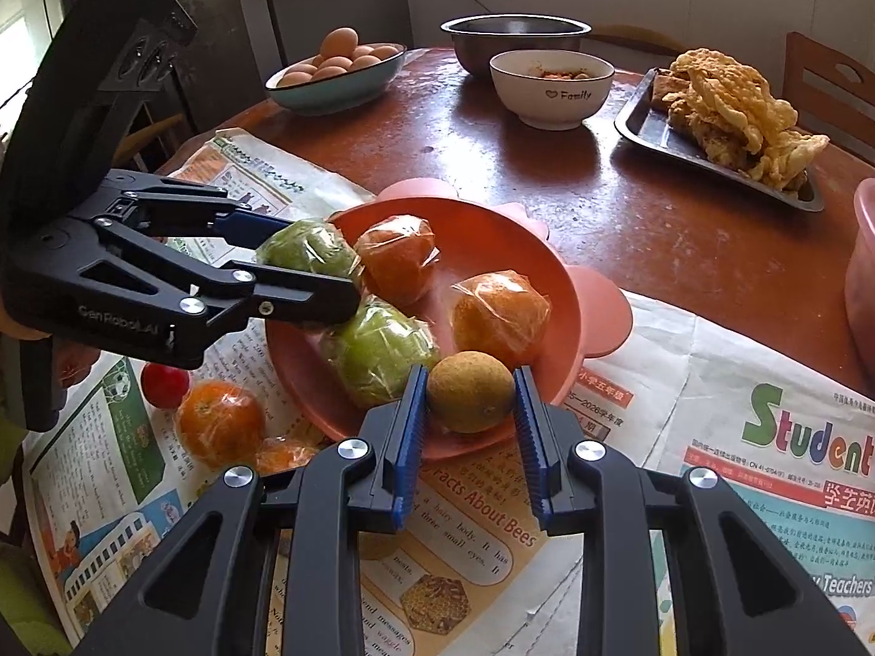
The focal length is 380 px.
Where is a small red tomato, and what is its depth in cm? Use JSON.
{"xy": [164, 385], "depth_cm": 14.6}
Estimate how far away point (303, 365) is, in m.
0.15
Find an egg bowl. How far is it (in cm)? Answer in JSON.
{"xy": [358, 88], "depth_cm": 37.7}
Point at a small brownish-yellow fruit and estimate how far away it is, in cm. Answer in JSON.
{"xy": [468, 391], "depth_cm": 10.6}
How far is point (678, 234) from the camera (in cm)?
22.2
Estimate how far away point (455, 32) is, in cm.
37.0
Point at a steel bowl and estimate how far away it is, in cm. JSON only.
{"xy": [479, 40], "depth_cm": 36.0}
